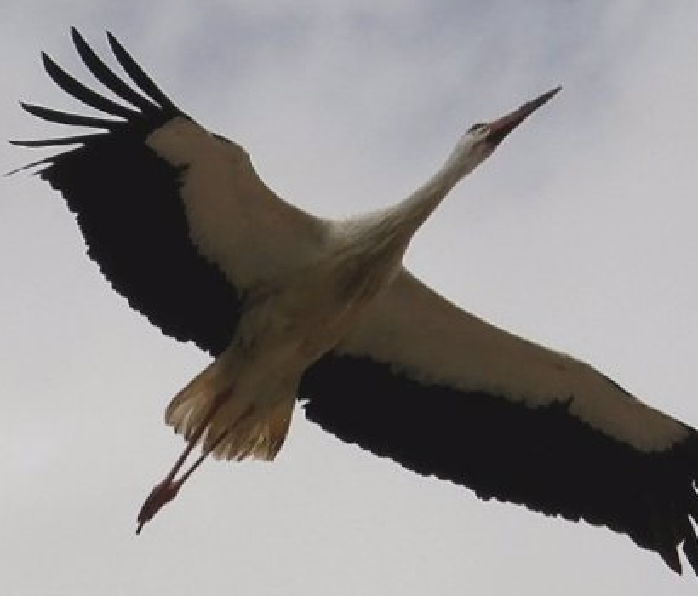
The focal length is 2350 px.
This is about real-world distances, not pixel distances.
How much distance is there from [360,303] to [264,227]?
0.67m

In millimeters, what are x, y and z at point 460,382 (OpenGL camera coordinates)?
(589, -445, -12396)

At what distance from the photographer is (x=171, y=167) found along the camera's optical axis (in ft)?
36.8

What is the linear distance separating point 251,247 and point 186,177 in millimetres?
518

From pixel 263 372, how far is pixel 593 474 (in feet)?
6.74

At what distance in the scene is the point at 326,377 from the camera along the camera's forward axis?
12.3 meters

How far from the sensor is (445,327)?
39.8ft

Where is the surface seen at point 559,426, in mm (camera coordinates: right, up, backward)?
(1108, -677, -12362)

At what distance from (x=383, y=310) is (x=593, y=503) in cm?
153

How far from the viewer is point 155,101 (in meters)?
10.9

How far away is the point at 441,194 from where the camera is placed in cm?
1104

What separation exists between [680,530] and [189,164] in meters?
3.30

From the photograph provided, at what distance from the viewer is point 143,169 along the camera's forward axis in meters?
11.2

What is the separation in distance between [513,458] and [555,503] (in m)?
0.33

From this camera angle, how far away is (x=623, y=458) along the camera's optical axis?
12415 mm

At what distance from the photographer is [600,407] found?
12306 millimetres

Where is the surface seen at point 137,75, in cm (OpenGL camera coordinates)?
(-97, 102, -1078)

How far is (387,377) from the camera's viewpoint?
1235 centimetres
